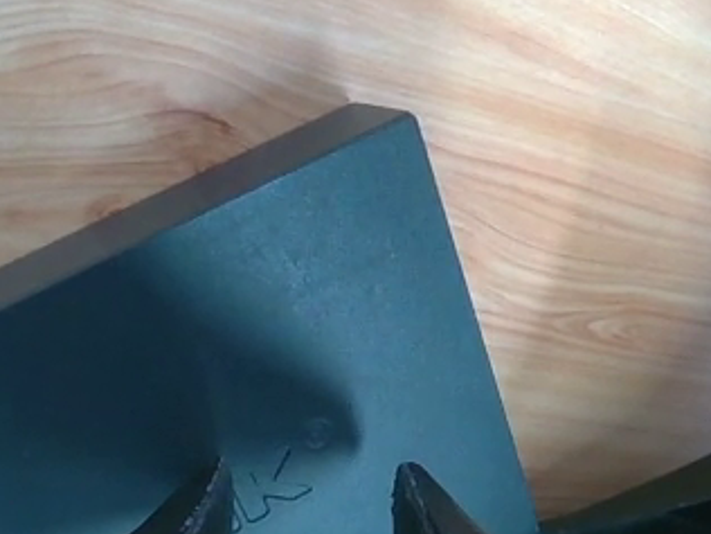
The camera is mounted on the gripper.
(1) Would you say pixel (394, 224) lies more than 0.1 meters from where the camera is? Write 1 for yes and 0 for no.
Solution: 1
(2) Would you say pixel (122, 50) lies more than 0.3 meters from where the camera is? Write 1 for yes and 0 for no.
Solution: 0
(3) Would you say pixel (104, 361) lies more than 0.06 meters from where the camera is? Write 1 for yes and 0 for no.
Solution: 1
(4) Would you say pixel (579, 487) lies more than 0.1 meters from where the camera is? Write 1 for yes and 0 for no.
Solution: 1
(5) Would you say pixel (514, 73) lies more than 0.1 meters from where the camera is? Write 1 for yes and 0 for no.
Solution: 1
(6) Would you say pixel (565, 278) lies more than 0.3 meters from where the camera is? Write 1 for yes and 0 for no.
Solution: 0
